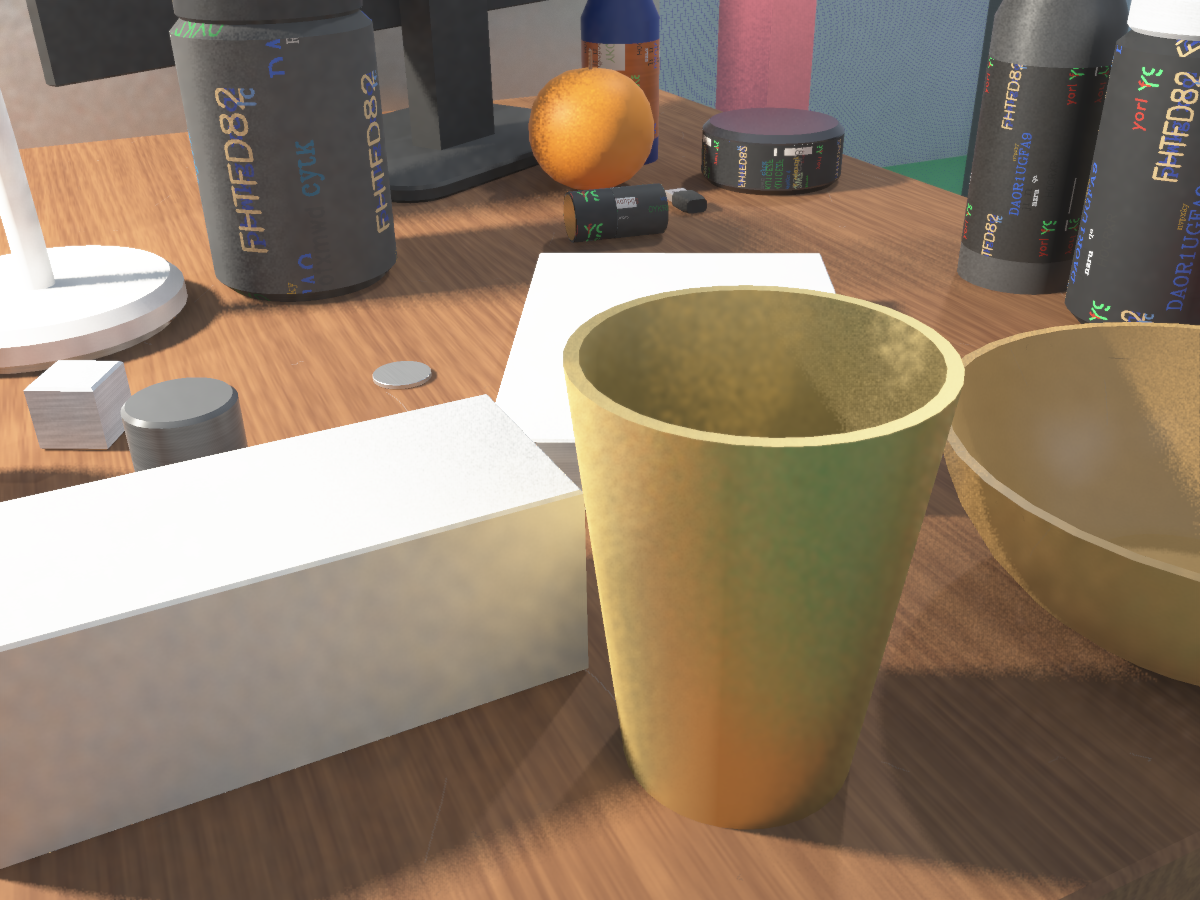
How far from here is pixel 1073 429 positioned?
1.084 ft

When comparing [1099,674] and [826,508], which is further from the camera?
[1099,674]

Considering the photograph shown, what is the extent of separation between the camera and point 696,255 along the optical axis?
0.477m

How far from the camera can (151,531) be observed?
0.236 metres

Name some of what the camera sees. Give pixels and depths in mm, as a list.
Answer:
- plug (687, 200): 612 mm
- cube (78, 404): 370 mm

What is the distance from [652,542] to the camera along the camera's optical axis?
0.634ft

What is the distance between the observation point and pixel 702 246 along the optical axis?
1.854ft

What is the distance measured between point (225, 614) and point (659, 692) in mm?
88

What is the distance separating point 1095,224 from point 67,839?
0.412 m

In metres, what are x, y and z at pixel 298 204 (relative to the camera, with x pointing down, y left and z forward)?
(-0.106, 0.131, 0.477)

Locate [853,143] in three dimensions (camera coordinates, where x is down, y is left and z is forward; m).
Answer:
(-1.175, -0.972, 4.216)

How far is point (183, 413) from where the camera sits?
0.315 m

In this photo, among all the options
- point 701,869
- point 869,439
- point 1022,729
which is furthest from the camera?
point 1022,729

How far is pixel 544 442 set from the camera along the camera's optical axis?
0.329m

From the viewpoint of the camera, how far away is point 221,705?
0.750 ft

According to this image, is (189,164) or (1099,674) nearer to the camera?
(1099,674)

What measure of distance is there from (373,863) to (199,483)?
3.72 inches

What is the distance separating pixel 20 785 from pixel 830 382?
0.598ft
